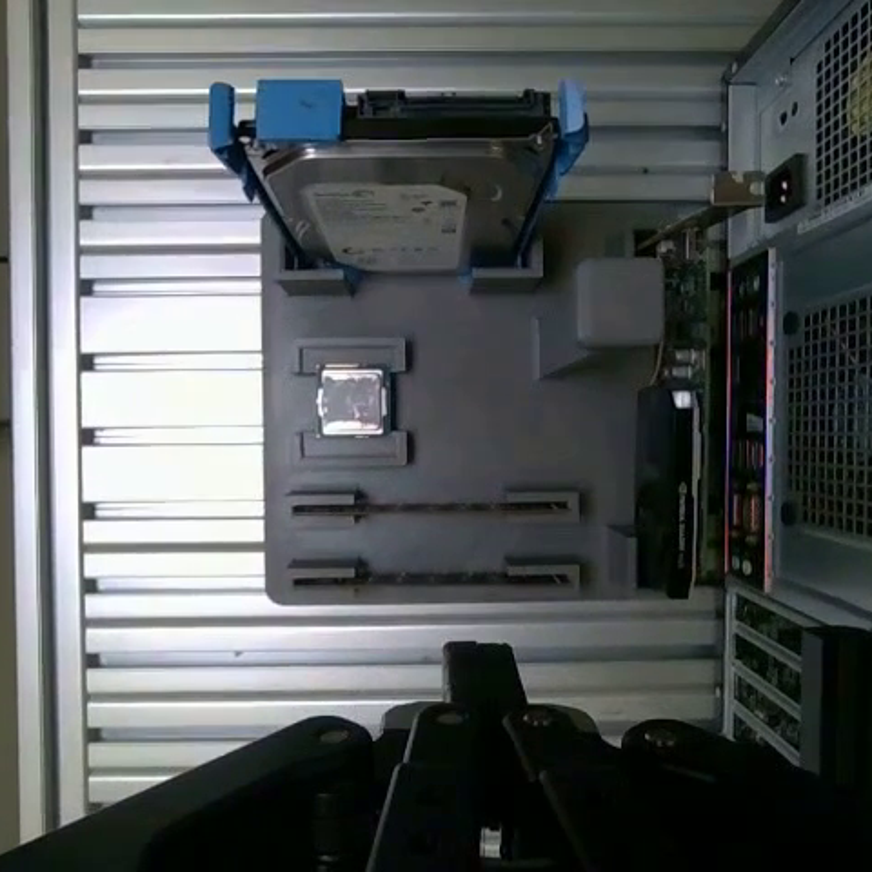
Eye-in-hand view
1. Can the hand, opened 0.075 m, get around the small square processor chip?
Yes
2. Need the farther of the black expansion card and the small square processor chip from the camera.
small square processor chip
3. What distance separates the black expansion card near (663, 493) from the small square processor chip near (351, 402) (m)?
0.154
